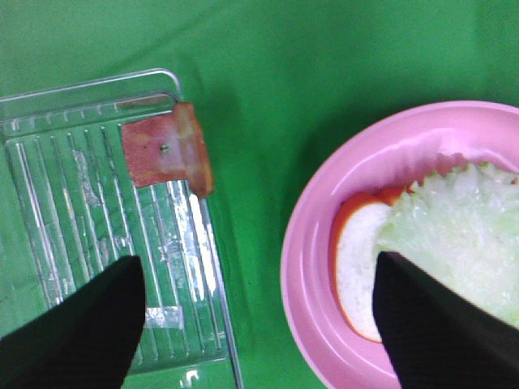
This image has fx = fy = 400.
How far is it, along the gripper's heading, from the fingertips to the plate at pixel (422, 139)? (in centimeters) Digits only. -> 13.7
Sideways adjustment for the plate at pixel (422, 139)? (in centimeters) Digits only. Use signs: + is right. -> 10.4
